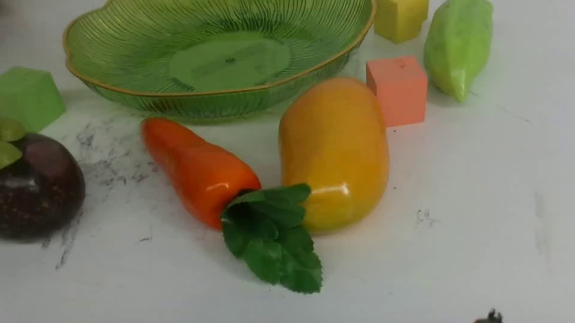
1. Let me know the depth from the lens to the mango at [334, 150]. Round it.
29 centimeters.
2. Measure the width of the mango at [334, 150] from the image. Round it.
6 centimeters.
